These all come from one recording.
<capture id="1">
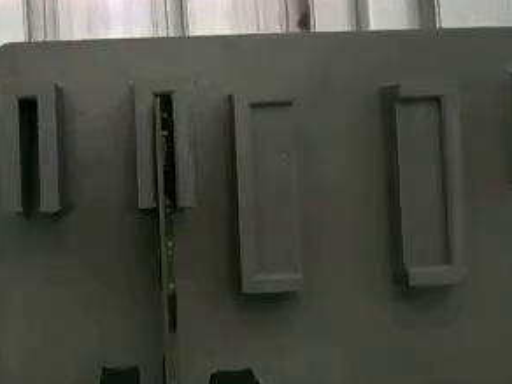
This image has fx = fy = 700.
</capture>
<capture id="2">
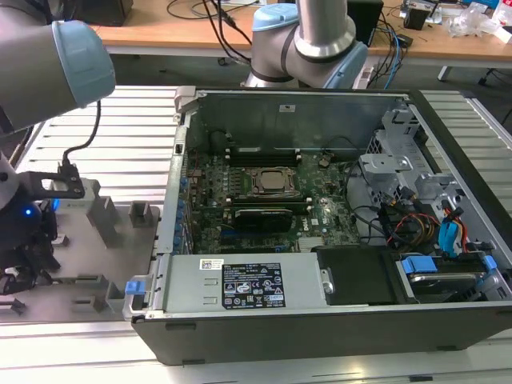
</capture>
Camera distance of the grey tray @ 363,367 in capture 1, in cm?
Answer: About 21.9 cm.
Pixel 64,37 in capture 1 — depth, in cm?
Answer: About 20.6 cm.
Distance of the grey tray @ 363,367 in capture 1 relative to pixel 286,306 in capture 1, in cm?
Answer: About 2.9 cm.
